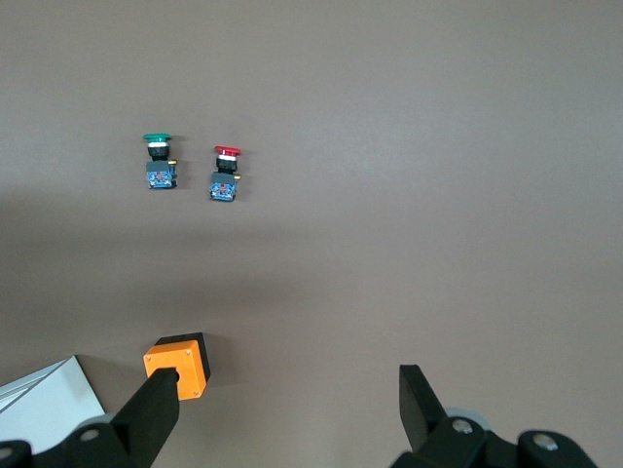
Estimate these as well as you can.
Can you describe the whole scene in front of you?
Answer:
I see a plain grey surface with two small push-button switches on it, one with a green top and one with a red top, both with blue bases. Nearer to me are an orange and black block-shaped object and part of a white angular object at the left edge. My two black gripper fingers reach in from the bottom of the view.
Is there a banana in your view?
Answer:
No, there isn't.
At what distance from the camera does the green button seen at x=158, y=161 appear? A rough figure will do. Don't use digits.
Answer:
fifty-four centimetres
I want to know how far the red button seen at x=224, y=172 is from the camera. A rough figure will do. Don't use digits.
Answer:
fifty-five centimetres
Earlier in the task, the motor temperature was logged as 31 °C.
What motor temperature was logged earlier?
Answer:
31 °C
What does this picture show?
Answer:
It shows two push-button switches, an orange and black object and part of a white object against a plain grey surface, with black gripper fingers at the bottom.
